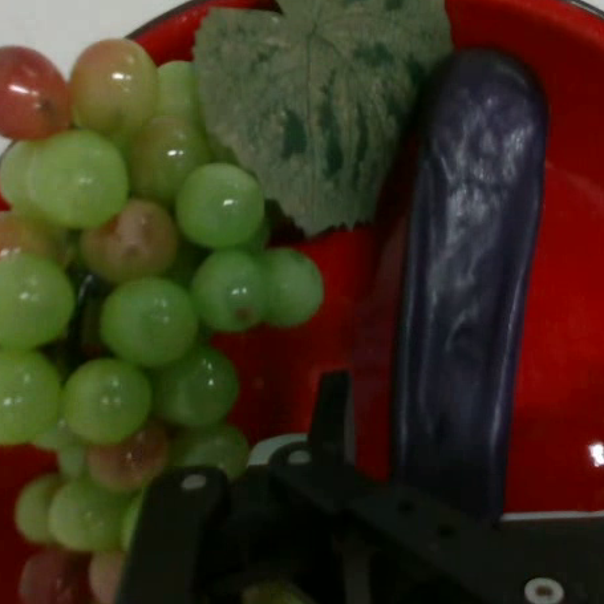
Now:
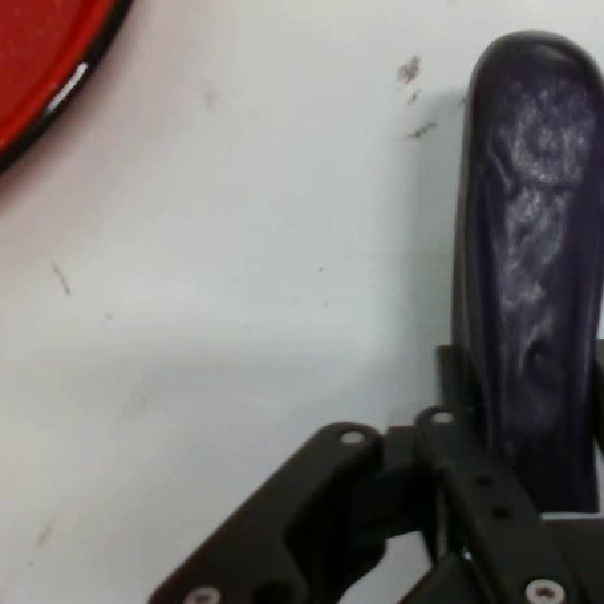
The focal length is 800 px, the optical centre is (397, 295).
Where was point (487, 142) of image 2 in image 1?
moved
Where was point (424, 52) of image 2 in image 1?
out of view
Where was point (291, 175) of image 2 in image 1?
out of view
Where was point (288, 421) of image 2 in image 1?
out of view
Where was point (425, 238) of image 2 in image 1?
out of view
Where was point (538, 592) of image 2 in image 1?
on the gripper
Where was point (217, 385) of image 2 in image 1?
out of view
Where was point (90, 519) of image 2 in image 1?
out of view
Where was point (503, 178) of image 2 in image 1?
moved
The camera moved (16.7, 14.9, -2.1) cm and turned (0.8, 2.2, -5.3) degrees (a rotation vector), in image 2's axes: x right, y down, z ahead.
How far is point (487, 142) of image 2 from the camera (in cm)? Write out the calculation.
Same point in image 1: it moved, so can't triangulate
Depth ≈ 17.6 cm
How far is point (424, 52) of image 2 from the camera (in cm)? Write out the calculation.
Same point in image 1: out of view, so can't triangulate
Depth ≈ 25.0 cm
